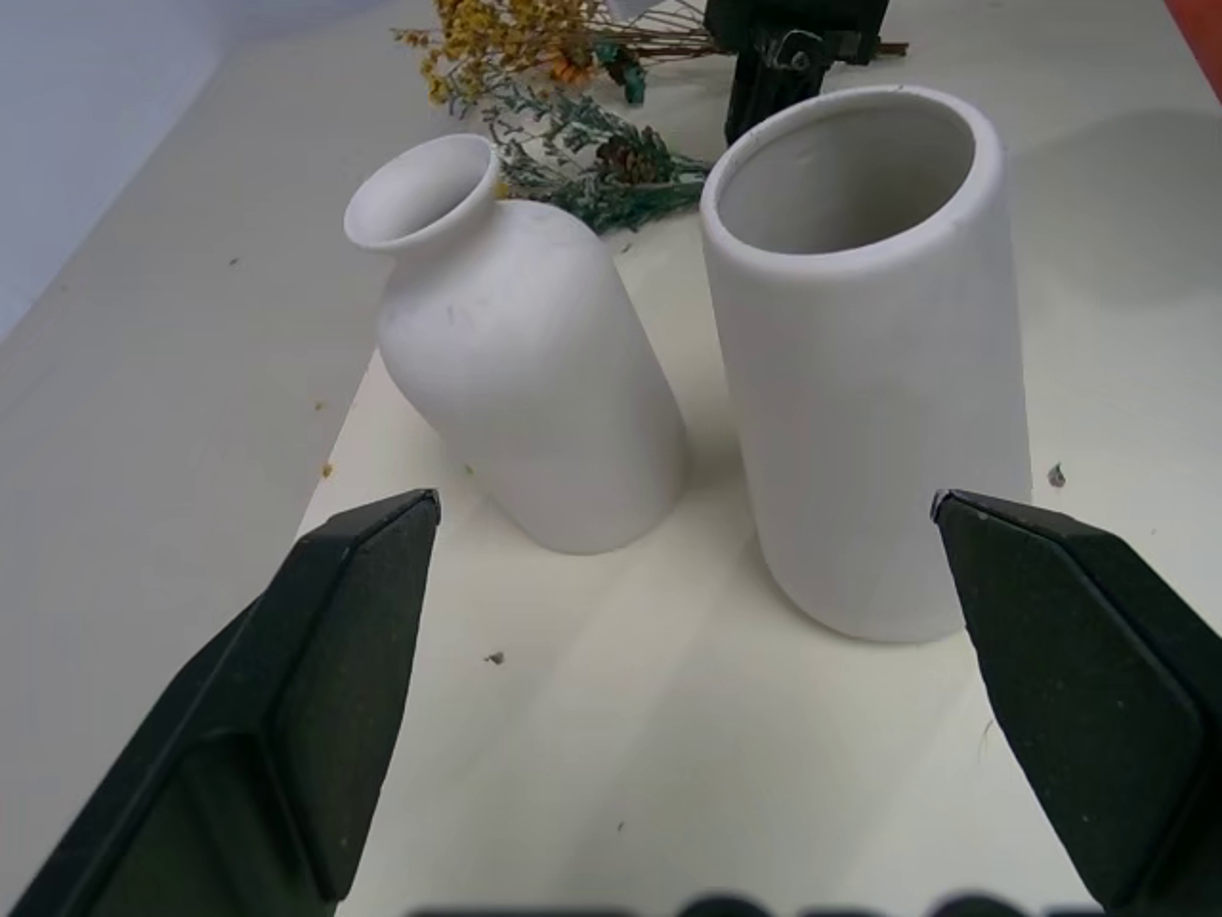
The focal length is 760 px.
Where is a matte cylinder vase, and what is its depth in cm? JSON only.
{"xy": [860, 256], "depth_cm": 12.8}
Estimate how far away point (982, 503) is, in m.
0.094
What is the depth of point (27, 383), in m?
0.492
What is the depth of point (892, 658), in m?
0.211
